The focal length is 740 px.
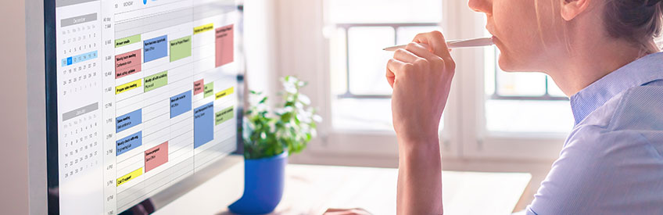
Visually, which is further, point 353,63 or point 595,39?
point 353,63

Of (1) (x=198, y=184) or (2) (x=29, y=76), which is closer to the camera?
(2) (x=29, y=76)

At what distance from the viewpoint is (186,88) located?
970mm

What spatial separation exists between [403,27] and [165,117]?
165 centimetres

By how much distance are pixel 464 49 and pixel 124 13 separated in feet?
5.71

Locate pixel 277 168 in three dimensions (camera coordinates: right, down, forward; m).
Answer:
(-0.10, 0.11, 1.37)

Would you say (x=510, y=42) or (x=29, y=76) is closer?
(x=29, y=76)

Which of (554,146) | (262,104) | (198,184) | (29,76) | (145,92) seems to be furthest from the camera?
(554,146)

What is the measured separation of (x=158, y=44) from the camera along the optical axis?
2.90ft

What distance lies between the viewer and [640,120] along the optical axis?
0.70m

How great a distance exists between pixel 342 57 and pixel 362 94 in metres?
0.15

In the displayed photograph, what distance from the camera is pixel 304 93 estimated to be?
258 centimetres

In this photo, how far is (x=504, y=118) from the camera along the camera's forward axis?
8.05ft

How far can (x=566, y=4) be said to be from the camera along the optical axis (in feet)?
2.61

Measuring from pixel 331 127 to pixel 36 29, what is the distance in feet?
6.32

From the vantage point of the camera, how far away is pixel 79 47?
75 centimetres

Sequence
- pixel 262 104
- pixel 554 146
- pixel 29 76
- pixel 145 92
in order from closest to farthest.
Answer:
pixel 29 76 → pixel 145 92 → pixel 262 104 → pixel 554 146

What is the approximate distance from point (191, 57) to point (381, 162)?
64.7 inches

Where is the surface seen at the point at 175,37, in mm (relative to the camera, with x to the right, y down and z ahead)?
(-194, -87, 924)

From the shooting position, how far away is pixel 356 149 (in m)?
2.58

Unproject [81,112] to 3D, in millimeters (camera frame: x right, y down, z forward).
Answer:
(-257, 6, 763)

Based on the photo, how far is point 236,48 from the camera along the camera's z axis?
1.15 meters

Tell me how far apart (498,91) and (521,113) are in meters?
0.11
